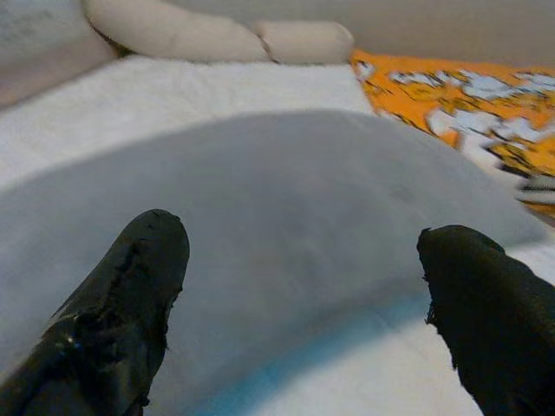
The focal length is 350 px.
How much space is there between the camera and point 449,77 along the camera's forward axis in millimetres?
870

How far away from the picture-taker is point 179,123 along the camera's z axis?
643 mm

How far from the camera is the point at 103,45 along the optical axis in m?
0.92

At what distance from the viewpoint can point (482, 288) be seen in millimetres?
76

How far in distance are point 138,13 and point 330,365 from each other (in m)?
1.00

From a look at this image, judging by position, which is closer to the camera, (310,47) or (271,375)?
(271,375)

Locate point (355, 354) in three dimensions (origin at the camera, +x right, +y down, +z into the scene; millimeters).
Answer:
(61, 115, 274)

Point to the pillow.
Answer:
(296, 182)

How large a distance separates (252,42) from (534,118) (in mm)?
687

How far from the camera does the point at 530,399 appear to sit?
64 mm

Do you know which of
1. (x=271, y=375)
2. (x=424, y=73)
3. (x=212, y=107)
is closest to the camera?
(x=271, y=375)

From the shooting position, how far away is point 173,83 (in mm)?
814

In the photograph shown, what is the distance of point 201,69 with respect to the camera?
90.3 cm

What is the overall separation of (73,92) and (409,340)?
80.6 centimetres

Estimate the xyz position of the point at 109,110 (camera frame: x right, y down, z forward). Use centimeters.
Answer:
(-32.2, -18.4, 68.3)

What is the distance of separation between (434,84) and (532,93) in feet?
0.69

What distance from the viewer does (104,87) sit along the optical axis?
0.79m

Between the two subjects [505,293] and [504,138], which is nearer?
[505,293]
